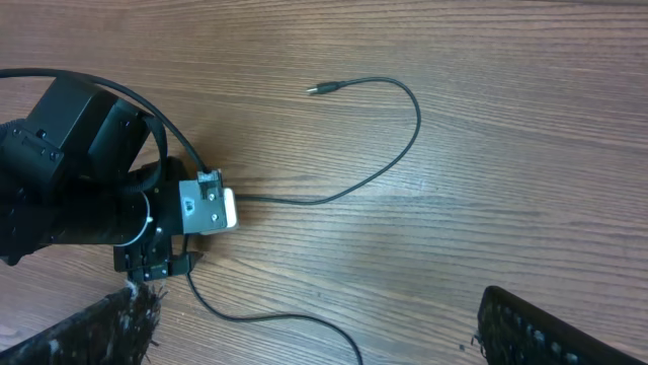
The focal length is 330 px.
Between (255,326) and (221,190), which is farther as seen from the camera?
(255,326)

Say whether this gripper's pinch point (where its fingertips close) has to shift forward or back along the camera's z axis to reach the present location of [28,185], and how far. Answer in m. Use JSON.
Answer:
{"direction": "forward", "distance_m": 0.133}

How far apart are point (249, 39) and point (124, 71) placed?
202 mm

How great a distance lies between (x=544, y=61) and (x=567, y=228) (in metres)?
0.196

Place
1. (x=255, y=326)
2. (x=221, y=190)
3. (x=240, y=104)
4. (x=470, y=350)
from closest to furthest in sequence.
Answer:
(x=221, y=190) → (x=470, y=350) → (x=255, y=326) → (x=240, y=104)

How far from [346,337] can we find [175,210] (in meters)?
0.240

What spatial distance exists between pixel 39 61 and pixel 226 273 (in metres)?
0.464

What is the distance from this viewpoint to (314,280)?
40.0 centimetres

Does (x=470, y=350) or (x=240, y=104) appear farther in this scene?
(x=240, y=104)

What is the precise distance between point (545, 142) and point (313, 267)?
1.006 ft

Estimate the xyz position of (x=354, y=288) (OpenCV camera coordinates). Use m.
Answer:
(0.040, 0.128, 0.390)

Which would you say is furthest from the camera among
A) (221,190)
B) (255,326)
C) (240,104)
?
(240,104)

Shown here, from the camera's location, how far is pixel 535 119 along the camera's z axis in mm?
378

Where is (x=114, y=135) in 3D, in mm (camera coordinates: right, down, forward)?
(-161, -35, 254)

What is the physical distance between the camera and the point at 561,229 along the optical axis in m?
0.358

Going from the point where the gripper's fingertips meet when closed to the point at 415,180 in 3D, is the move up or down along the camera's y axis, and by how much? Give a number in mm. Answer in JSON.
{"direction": "up", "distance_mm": 35}

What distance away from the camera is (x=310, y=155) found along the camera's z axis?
0.422m

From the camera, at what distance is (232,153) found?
442 mm

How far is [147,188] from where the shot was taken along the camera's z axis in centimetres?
31.6

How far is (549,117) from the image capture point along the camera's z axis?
376mm

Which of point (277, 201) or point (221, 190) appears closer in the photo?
point (221, 190)

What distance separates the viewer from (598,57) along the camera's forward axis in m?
0.375

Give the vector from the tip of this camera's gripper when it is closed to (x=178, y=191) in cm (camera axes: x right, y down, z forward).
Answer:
(-14.2, -2.5, 23.2)

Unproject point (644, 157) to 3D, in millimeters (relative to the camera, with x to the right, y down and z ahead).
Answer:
(351, -25, 353)

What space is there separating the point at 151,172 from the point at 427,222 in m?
0.307

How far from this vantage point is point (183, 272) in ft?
1.136

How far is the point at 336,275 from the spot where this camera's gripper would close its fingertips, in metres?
0.312
